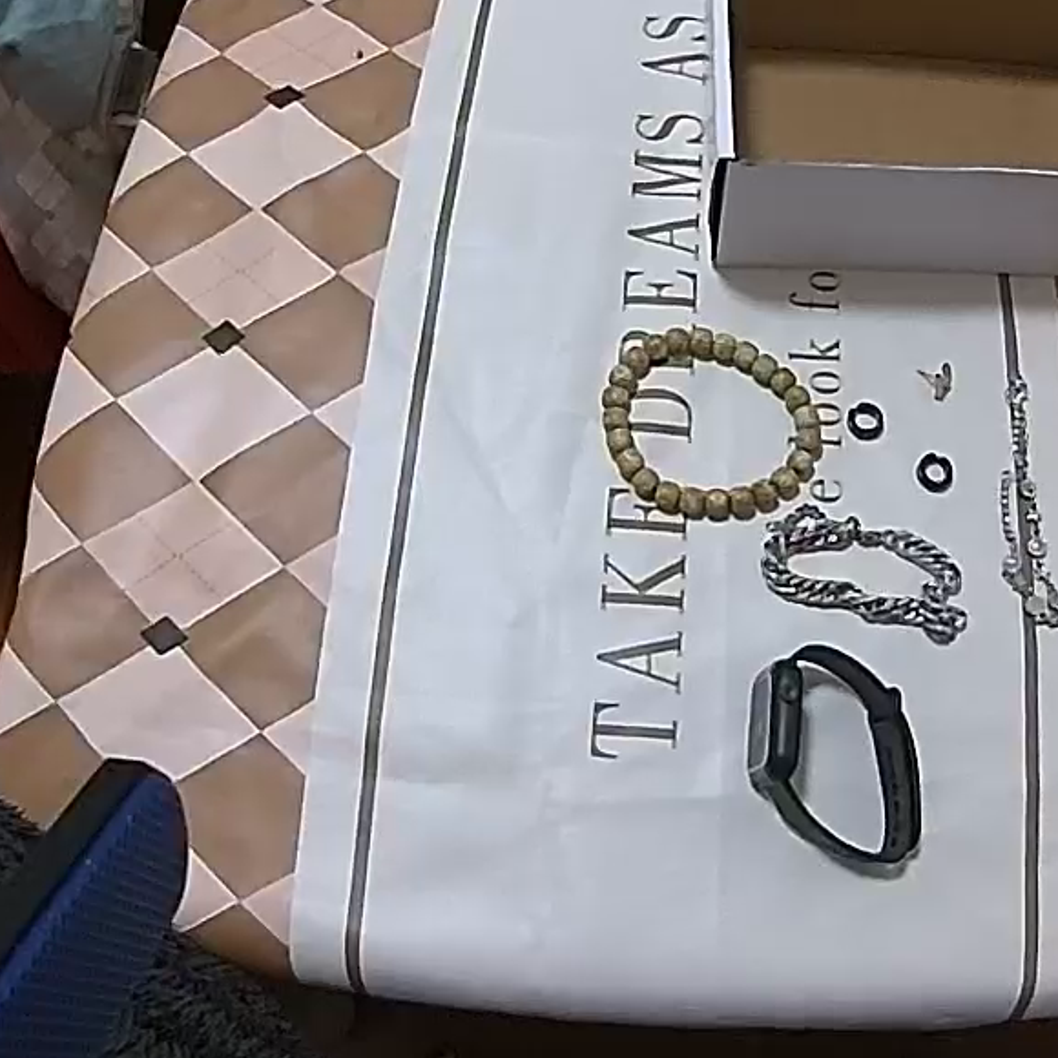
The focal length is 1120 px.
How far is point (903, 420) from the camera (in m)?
0.410
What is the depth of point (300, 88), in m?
0.472
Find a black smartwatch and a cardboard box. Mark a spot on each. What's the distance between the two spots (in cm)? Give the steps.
Black smartwatch: pixel (776, 697), depth ≈ 35.0 cm
Cardboard box: pixel (918, 104), depth ≈ 46.4 cm
Gap across the image ≈ 24.2 cm
Depth gap = 46.4 - 35.0 = 11.4 cm
Distance = sqrt(gap across the image^2 + depth gap^2) = sqrt(24.2^2 + 11.4^2) = 26.8 cm
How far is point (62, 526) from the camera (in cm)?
39.1
